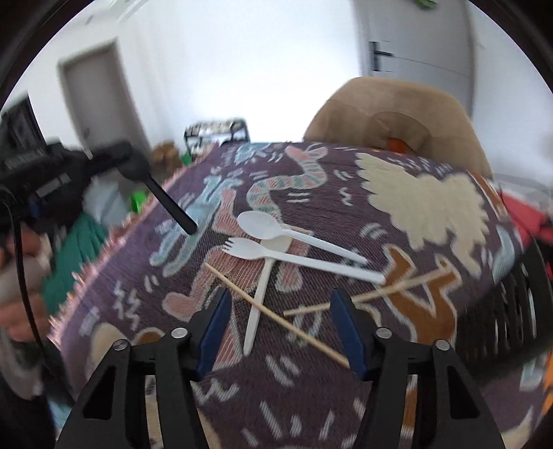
Between the patterned woven cloth at pixel (431, 214) and the point at (162, 214), the one more in the foreground is the patterned woven cloth at pixel (431, 214).
In this image, the depth of the tan upholstered chair at pixel (397, 110) is roughly 0.459 m.
From where the picture was taken, the white plastic spoon at pixel (259, 223) is about 0.256 m away.
